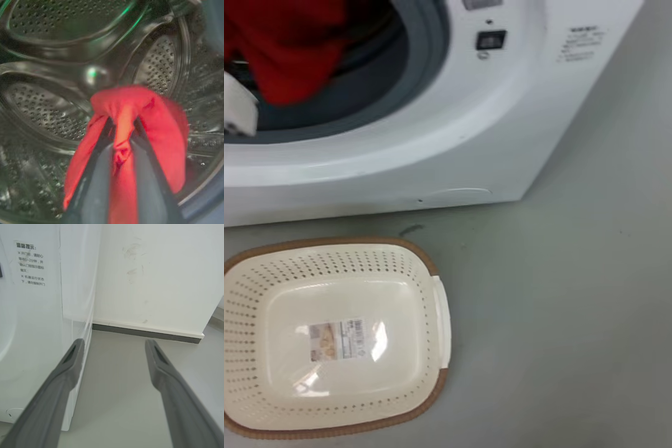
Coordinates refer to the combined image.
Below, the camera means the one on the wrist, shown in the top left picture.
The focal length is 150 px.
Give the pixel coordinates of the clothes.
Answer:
(164, 131)

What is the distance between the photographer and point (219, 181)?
21.9 cm

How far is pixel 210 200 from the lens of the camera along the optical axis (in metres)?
0.216

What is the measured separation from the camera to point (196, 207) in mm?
227

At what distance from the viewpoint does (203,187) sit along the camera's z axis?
0.778 feet

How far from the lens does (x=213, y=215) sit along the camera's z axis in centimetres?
19.9

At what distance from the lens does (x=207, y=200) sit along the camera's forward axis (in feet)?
0.718

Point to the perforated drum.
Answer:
(46, 112)
